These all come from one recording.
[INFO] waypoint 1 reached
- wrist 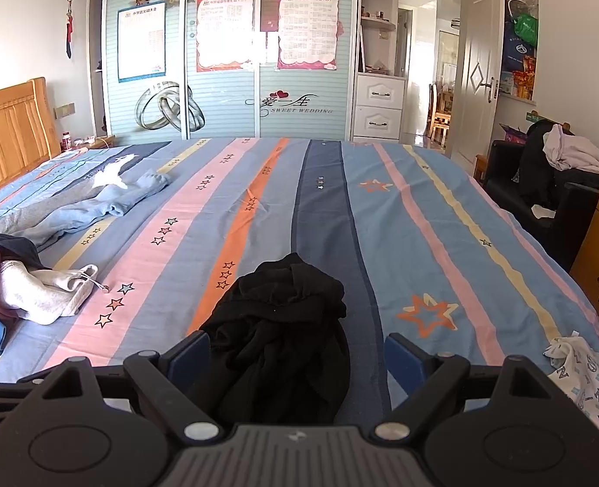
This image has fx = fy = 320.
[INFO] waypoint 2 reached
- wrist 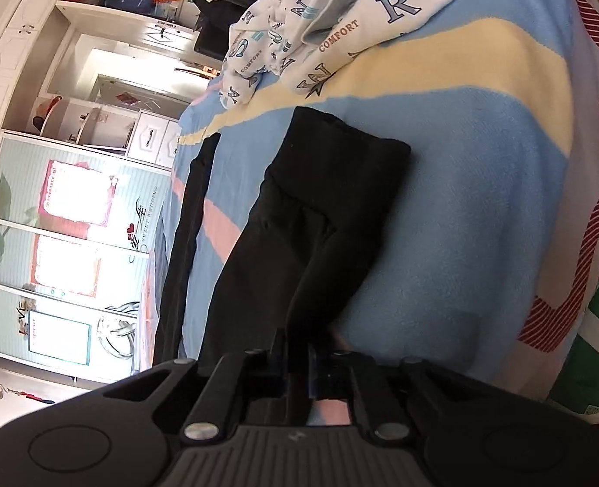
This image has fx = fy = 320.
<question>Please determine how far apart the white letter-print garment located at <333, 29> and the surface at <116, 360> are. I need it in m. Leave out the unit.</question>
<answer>3.1</answer>
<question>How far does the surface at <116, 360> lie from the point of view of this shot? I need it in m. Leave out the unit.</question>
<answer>2.5</answer>
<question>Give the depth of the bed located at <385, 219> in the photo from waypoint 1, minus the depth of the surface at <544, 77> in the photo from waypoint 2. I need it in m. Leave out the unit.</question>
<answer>0.7</answer>
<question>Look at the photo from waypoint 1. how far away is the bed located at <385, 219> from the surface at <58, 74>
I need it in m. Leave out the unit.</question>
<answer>2.4</answer>
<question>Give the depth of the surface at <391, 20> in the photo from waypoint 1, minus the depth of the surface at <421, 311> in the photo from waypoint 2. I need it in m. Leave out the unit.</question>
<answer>2.2</answer>
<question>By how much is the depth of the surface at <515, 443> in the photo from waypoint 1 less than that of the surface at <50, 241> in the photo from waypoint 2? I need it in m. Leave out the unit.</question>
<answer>2.0</answer>
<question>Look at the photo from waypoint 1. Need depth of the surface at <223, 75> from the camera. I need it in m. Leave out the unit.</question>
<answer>2.2</answer>
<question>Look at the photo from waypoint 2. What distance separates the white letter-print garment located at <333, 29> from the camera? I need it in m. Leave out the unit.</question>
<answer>0.2</answer>
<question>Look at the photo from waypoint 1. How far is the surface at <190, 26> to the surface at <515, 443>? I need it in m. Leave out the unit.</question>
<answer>2.7</answer>
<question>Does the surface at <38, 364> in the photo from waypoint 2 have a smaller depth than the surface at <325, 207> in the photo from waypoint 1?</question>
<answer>nope</answer>
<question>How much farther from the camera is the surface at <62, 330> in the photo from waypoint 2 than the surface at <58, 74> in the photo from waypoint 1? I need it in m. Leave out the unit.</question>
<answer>0.6</answer>
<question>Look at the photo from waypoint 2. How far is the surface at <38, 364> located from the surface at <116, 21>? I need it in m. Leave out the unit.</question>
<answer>3.1</answer>
